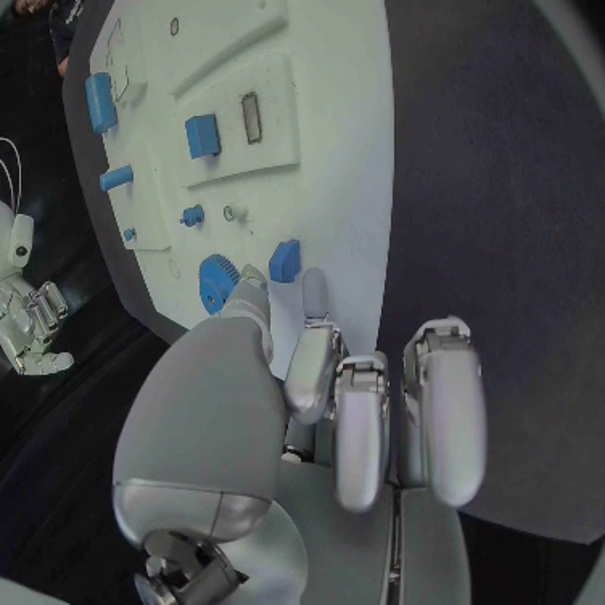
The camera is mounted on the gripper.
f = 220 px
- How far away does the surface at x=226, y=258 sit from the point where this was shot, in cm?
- approx. 19.6 cm
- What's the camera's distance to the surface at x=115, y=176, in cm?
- approx. 17.4 cm
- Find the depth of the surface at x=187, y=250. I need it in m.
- approx. 0.221 m
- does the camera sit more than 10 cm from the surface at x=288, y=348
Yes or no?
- yes
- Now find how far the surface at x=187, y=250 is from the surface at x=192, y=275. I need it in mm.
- approx. 28 mm
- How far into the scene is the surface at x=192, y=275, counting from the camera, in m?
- approx. 0.238 m
